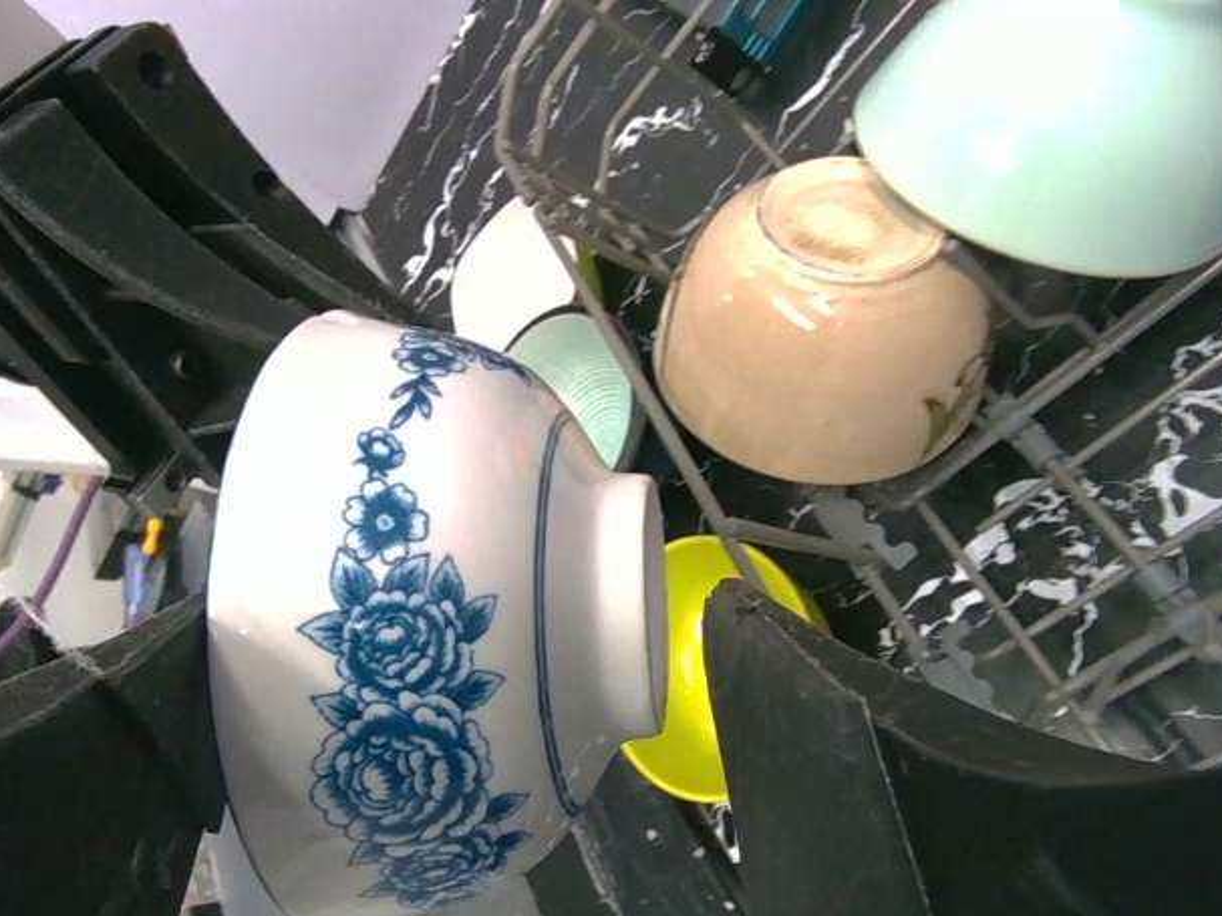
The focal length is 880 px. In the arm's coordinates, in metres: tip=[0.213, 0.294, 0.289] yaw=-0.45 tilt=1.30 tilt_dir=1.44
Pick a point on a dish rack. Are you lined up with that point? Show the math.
Dish rack: at (1190, 619)
Going straight down, the gripper lands at: (1035, 670)
Error right in the picture ≈ 0.059 m
Error up in the picture ≈ 0.009 m
Picture right, in the arm's axes = (cos(yaw), sin(yaw)) = (cos(-0.45), sin(-0.45)) = (0.900, -0.435)
Picture up, in the arm's axes = (-sin(yaw), cos(yaw)) = (0.435, 0.900)
Move = error right × picture right + error up × picture up = 0.059 × (0.900, -0.435) + 0.009 × (0.435, 0.900) = (0.057, -0.018) m
Goal = tip + move = (0.213, 0.294) + (0.057, -0.018) = (0.270, 0.276) m
Length of the move = √(0.057² + (-0.018)²) = 0.060 m
Lined up (within 0.02 m)? 0.060 ≥ 0.02, so no
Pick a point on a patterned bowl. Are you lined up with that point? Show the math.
Patterned bowl: at (437, 568)
Going straight down, the gripper lands at: (1035, 670)
Error right in the picture ≈ 0.017 m (as if seen from straight overhead; perspective puts the point's pixel left of the landing spot)
Error up in the picture ≈ -0.001 m
Picture right, in the arm's axes = (cos(yaw), sin(yaw)) = (cos(-0.45), sin(-0.45)) = (0.900, -0.435)
Picture up, in the arm's axes = (-sin(yaw), cos(yaw)) = (0.435, 0.900)
Move = error right × picture right + error up × picture up = 0.017 × (0.900, -0.435) + (-0.001) × (0.435, 0.900) = (0.015, -0.008) m
Goal = tip + move = (0.213, 0.294) + (0.015, -0.008) = (0.228, 0.286) m
Length of the move = √(0.015² + (-0.008)²) = 0.017 m
Lined up (within 0.02 m)? 0.017 < 0.02, so yes
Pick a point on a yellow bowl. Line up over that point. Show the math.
Yellow bowl: at (681, 764)
Going straight down, the gripper lands at: (1035, 670)
Error right in the picture ≈ -0.142 m
Error up in the picture ≈ -0.033 m
Picture right, in the arm's axes = (cos(yaw), sin(yaw)) = (cos(-0.45), sin(-0.45)) = (0.900, -0.435)
Picture up, in the arm's axes = (-sin(yaw), cos(yaw)) = (0.435, 0.900)
Move = error right × picture right + error up × picture up = -0.142 × (0.900, -0.435) + (-0.033) × (0.435, 0.900) = (-0.142, 0.032) m
Goal = tip + move = (0.213, 0.294) + (-0.142, 0.032) = (0.071, 0.326) m
Length of the move = √((-0.142)² + 0.032²) = 0.146 m
Lined up before moving (within 0.02 m)? 0.146 ≥ 0.02, so no
